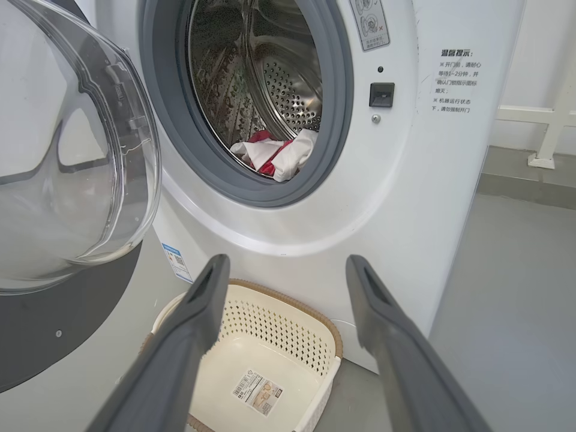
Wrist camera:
Distance of the point at (212,78) from the lens?
Looks like 68.1 cm.
Please tell me the depth of the point at (386,89) as seen from the camera.
The depth is 28.6 cm.
What's the distance from my viewpoint to the point at (296,99)?
Around 75.2 cm.
How far is the point at (212,78) located from the point at (509,387)?
Close to 84.0 cm.
